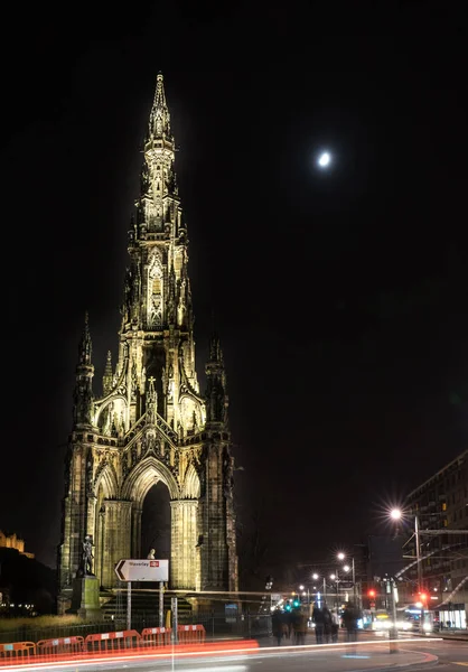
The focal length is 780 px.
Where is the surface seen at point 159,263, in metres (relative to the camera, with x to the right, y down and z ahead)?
(-5.80, -5.62, 60.75)

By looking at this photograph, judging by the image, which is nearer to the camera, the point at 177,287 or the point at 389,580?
the point at 389,580

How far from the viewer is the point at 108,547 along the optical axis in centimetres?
5309

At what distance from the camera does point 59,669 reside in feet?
62.1

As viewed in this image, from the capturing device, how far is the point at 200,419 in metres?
55.0

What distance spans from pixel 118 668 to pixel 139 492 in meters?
35.5

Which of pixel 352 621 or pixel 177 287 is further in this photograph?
pixel 177 287

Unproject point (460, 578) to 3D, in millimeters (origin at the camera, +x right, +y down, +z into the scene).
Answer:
(20105, 21495, 69188)

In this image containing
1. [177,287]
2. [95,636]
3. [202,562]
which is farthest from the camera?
[177,287]

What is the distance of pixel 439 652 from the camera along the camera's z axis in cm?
2427

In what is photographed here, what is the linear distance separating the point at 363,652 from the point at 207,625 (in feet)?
64.3

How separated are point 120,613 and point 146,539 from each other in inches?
631

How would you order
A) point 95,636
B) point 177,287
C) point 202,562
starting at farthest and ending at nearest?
point 177,287
point 202,562
point 95,636

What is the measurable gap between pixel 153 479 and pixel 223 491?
7140 mm

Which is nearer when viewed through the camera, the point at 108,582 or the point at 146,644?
the point at 146,644

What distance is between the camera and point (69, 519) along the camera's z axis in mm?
49188

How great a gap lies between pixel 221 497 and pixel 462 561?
3037 cm

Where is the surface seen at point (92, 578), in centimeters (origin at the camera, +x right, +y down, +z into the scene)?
(-846, 1449, 4662)

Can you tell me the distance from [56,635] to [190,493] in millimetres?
25609

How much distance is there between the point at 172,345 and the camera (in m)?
57.0

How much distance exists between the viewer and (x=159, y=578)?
34.1m

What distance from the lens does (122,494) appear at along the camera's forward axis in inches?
2095

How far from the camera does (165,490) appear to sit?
64.3 m
